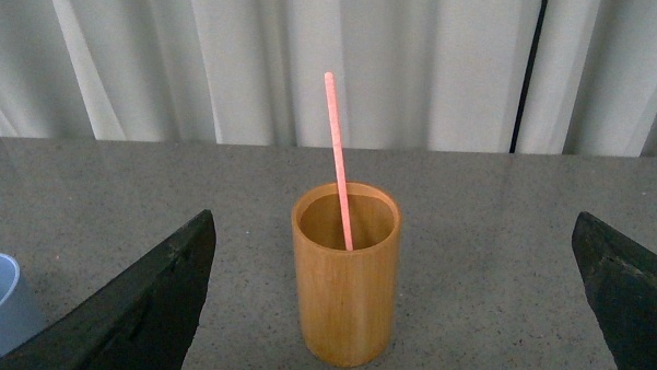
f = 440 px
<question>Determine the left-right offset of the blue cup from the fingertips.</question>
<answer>24.7 centimetres to the left</answer>
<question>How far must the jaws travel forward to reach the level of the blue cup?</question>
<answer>12.5 centimetres</answer>
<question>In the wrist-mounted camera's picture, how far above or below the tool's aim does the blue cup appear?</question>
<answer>21.1 centimetres down</answer>
